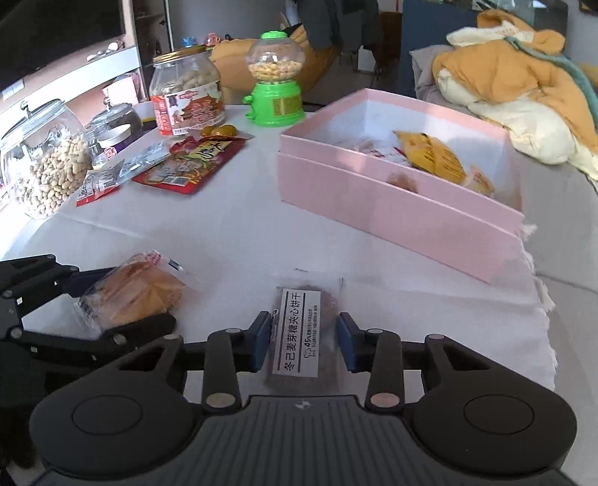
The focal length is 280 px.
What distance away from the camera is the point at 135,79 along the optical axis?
5.338ft

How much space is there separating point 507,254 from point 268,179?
0.235 m

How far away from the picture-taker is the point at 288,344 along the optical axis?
0.152 meters

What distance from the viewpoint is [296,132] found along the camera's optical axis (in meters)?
0.231

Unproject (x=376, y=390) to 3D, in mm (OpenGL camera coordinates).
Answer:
(18, -34, -60)

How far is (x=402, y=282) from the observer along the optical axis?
190mm

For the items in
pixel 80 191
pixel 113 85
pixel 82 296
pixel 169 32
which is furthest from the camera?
pixel 169 32

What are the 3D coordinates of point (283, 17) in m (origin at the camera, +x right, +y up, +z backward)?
(-0.250, 3.076, -2.691)

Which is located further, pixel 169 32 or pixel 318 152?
pixel 169 32

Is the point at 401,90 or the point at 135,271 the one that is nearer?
the point at 135,271

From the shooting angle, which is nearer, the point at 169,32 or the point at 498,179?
the point at 498,179

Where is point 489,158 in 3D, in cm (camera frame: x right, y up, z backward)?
(23.5, 11.7, -27.9)

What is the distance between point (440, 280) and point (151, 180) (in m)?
0.311

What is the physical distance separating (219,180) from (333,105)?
14.7 cm

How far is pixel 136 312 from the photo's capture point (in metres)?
0.157

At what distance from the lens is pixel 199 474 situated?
0.034 metres

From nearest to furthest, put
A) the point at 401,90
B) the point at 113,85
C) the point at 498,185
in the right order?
the point at 498,185, the point at 401,90, the point at 113,85

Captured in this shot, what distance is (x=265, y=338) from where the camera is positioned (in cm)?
11.3

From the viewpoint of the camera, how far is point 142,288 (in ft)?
0.551

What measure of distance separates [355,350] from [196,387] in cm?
10.0

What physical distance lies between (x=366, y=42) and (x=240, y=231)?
1.461 m

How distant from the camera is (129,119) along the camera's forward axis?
567 millimetres

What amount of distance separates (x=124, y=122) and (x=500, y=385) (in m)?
0.802
